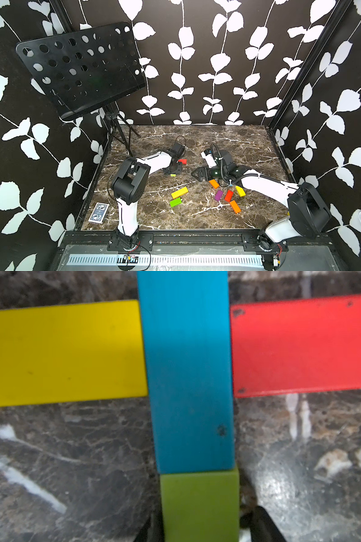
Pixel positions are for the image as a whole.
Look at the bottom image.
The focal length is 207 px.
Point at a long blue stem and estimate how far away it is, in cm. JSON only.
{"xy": [187, 347], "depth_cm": 6.9}
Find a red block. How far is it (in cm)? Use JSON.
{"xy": [320, 345], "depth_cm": 6.9}
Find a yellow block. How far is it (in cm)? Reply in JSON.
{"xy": [52, 353], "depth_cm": 6.9}
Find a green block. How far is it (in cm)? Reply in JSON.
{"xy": [200, 539], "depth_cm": 8.1}
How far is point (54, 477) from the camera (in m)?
0.09
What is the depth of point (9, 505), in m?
0.10
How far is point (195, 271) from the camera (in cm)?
6.5
